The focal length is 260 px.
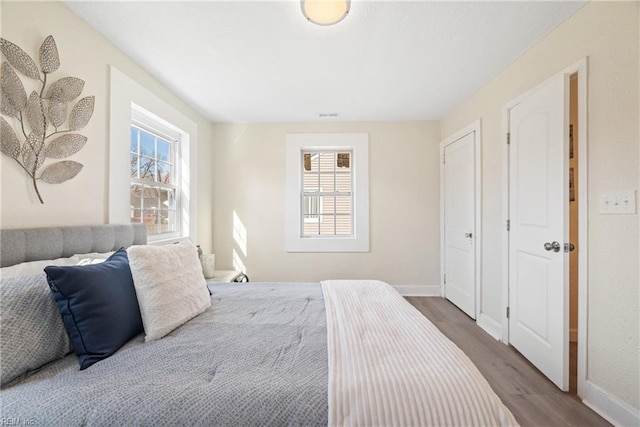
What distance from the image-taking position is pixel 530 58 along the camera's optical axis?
77.0 inches

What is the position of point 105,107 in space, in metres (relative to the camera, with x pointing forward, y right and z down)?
(1.79, -1.49, -0.74)

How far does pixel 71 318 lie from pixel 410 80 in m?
2.77

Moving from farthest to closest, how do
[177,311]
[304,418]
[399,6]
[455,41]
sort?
[455,41] → [399,6] → [177,311] → [304,418]

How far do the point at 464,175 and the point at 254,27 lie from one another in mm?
2489

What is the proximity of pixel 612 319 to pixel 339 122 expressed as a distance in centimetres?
303

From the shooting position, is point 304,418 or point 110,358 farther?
point 110,358

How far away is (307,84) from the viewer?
95.3 inches

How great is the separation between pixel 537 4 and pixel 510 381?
2.37m

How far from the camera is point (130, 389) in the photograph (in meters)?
0.79

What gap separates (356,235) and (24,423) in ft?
10.0

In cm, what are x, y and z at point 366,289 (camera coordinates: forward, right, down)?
(179, 32, 53)

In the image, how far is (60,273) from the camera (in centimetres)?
96

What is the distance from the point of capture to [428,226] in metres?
3.45

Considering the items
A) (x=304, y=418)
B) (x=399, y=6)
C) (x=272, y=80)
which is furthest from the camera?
(x=272, y=80)

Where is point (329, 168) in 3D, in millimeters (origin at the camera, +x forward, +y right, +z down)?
(3648, 134, -635)

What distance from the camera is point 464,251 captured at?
9.52 ft

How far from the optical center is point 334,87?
2.49 m

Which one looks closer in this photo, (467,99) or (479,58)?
(479,58)

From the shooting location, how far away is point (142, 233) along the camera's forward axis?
2027 millimetres

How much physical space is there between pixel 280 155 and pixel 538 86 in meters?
2.66

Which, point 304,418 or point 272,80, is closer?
point 304,418

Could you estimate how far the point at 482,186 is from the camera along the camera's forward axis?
2.58 meters
